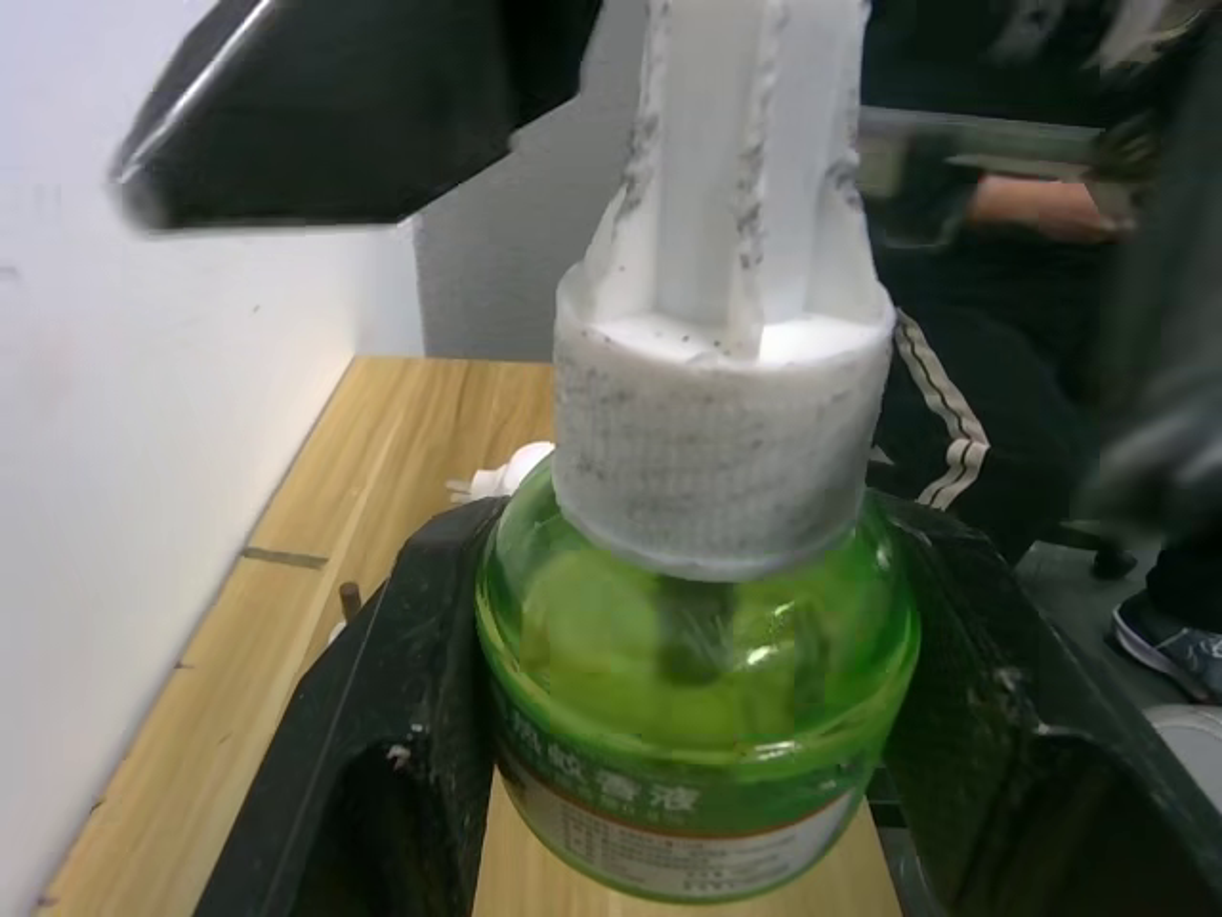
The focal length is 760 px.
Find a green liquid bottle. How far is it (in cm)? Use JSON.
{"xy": [694, 726], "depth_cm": 5.8}
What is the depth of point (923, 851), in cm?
6.7
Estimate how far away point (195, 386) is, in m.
0.35
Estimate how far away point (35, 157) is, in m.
0.25
